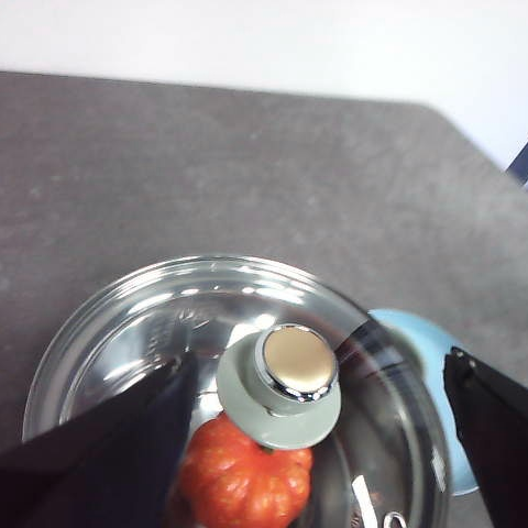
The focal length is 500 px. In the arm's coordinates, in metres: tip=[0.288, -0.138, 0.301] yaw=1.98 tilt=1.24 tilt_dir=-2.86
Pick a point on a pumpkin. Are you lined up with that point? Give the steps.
Pumpkin: at (245, 482)
Going straight down, the gripper lands: below the picture
Gap right in the picture: about 0.020 m
Gap up in the picture: about 0.049 m
Picture right, in the arm's axes = (cos(yaw), sin(yaw)) = (cos(1.98), sin(1.98)) = (-0.398, 0.917)
Picture up, in the arm's axes = (-sin(yaw), cos(yaw)) = (-0.917, -0.398)
Move = gap right * picture right + gap up * picture up = 0.020 * (-0.398, 0.917) + 0.049 * (-0.917, -0.398) = (-0.053, -0.001) m
Goal = tip + move = (0.288, -0.138) + (-0.053, -0.001) = (0.235, -0.139) m
Distance to move = sqrt((-0.053)^2 + (-0.001)^2) = 0.053 m
Lined up (within 0.02 m)? 0.053 >= 0.02, so no
